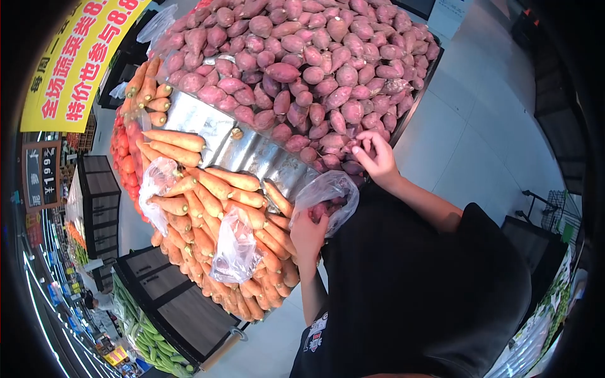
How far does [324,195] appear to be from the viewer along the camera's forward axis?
0.509m

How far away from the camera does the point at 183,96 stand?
43.7 centimetres

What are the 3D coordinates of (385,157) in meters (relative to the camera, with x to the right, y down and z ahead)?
(0.176, -0.086, 0.377)

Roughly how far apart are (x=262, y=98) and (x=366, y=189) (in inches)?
15.40

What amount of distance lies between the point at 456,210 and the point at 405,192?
5.51 inches

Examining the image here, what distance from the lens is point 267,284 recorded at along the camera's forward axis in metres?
0.661

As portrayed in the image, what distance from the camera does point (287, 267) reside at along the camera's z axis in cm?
64.4

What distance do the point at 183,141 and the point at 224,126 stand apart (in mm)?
129

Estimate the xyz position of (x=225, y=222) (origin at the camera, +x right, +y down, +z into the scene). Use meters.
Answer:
(-0.191, 0.063, 0.457)

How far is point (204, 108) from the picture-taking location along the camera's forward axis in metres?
0.464

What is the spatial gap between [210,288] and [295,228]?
1.595 ft

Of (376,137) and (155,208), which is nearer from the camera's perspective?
(376,137)

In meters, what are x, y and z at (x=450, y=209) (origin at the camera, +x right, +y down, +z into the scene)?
(0.335, 0.026, 0.340)

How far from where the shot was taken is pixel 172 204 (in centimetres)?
45.9

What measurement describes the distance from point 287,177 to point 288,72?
0.326 meters

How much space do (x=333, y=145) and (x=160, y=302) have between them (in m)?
2.124

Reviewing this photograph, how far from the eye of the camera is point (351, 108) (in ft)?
1.420

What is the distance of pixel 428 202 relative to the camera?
1.192ft

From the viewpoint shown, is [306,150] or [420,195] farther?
[306,150]

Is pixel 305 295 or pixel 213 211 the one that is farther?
pixel 213 211

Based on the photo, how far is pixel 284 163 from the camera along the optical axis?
2.003ft
